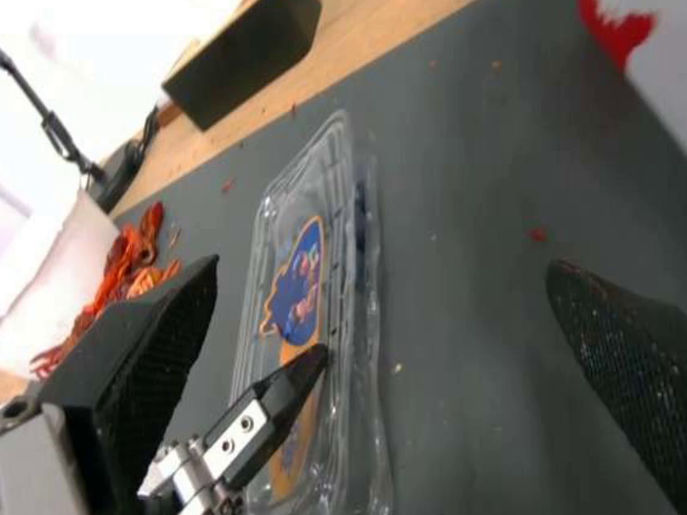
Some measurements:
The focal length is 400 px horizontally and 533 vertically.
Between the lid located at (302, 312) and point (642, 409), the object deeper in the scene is the lid located at (302, 312).
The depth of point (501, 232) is 22.5 cm.
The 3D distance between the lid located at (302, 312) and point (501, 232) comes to 12.5 cm.
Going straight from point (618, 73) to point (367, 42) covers 27.0 cm.
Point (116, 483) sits 7.2 cm from the camera.
